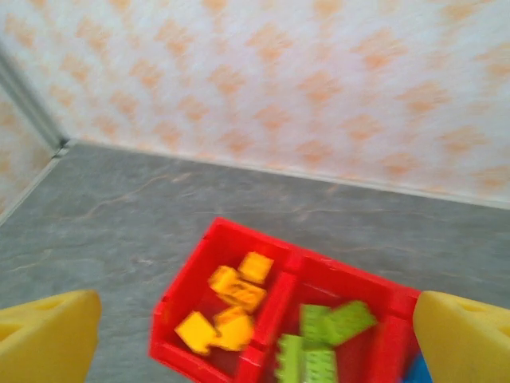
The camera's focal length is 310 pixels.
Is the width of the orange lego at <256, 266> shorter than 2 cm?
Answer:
nope
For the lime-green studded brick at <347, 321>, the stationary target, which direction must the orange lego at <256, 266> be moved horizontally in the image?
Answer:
right
